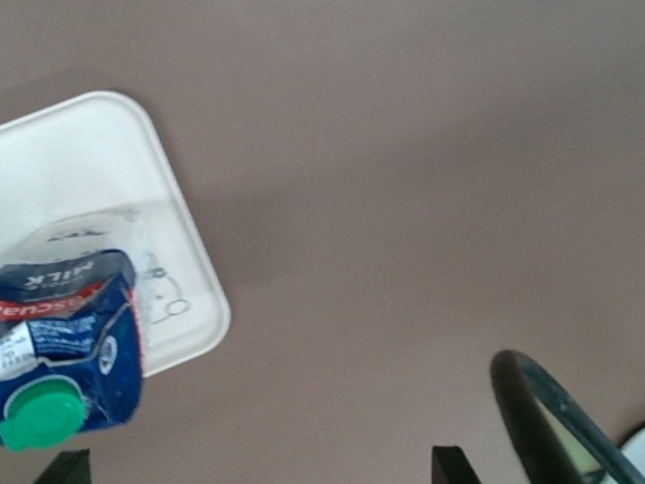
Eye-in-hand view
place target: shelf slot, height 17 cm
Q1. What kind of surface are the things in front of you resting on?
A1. A plain greyish-brown tabletop

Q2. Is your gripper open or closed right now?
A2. Your gripper is open, with its two dark fingers spread well apart.

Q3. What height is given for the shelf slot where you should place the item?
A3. 17 cm

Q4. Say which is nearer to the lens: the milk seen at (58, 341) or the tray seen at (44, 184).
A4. the milk

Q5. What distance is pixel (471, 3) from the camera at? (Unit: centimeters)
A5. approximately 45.7 centimeters

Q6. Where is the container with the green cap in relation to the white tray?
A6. The container with the green cap is lying partly on the white tray, overhanging its edge.

